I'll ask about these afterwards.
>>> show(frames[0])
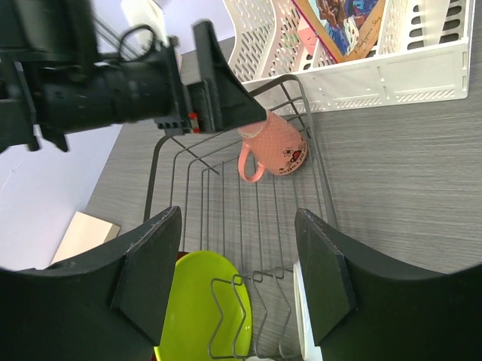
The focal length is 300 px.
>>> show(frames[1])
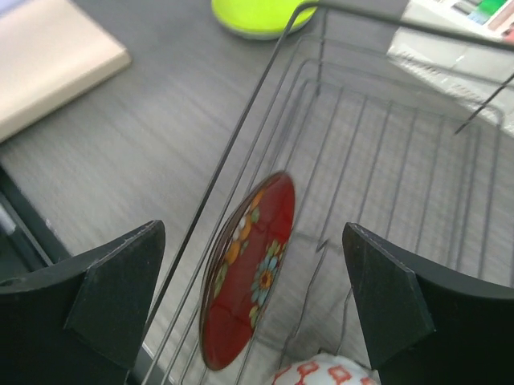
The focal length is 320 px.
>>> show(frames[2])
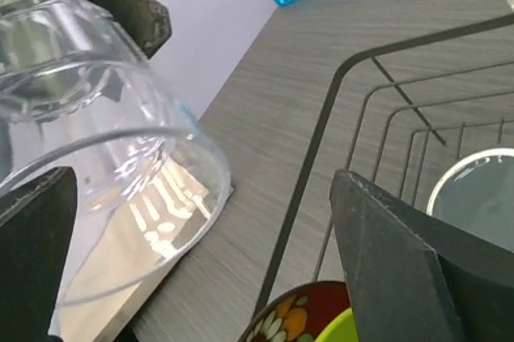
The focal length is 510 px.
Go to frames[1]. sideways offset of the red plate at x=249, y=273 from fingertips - Left by 0.005 m.
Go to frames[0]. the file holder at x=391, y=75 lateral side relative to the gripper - Right.
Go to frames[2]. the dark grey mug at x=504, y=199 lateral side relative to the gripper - Right.
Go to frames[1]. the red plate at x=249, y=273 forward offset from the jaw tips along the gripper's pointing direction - 0.035 m.
